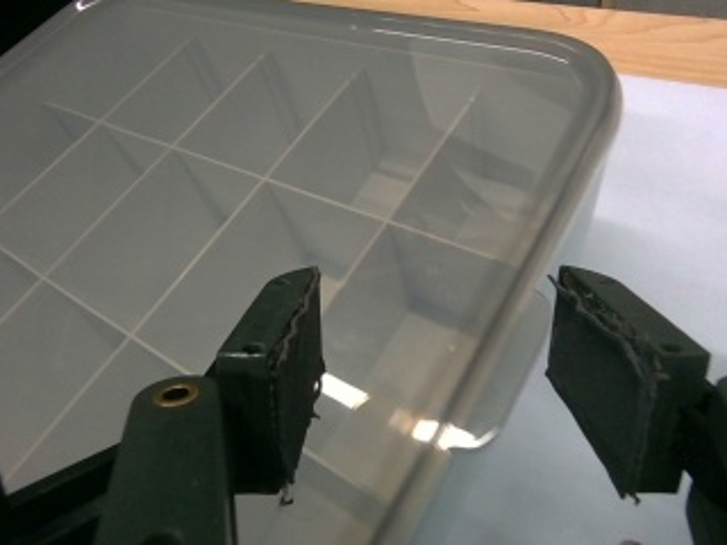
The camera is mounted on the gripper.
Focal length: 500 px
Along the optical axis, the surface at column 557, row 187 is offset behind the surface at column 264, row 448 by 6.2 cm.
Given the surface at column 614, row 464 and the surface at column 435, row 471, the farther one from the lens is the surface at column 435, row 471.
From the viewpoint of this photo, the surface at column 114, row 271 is 20.7 cm away.
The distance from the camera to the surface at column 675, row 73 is 27.6 cm.
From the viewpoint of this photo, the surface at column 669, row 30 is 29.8 cm away.
